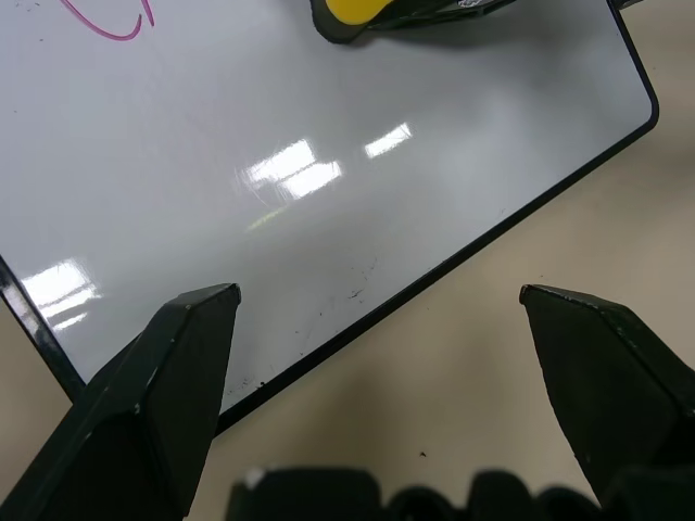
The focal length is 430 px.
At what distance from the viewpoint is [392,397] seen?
141mm

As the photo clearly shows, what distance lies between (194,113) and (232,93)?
1.4cm

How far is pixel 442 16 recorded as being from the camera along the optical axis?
161mm

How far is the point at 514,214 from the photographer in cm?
17.2

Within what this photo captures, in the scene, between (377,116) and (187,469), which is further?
(377,116)

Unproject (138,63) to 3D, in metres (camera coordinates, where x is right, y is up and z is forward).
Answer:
(-0.061, 0.059, 0.125)

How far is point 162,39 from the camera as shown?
5.04 inches

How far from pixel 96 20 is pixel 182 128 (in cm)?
3.7

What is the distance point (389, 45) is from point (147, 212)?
10.6 cm

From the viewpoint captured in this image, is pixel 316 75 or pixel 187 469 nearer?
pixel 187 469

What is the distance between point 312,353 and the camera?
13.5cm

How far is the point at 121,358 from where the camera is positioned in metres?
0.065

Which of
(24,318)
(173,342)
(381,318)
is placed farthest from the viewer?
(381,318)

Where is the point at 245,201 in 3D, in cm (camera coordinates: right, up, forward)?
(-3.2, 1.9, 13.4)

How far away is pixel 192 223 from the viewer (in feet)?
0.416

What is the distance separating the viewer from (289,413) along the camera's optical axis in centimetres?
13.1

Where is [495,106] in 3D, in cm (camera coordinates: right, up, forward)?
(6.1, 6.4, 17.6)

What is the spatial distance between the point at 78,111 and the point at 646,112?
244 millimetres

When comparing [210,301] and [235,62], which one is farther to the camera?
[235,62]

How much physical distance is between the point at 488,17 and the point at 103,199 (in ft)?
0.536

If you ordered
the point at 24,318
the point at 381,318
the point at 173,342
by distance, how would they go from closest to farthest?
1. the point at 173,342
2. the point at 24,318
3. the point at 381,318

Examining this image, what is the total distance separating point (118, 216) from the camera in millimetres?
118

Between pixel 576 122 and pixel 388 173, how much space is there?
100mm
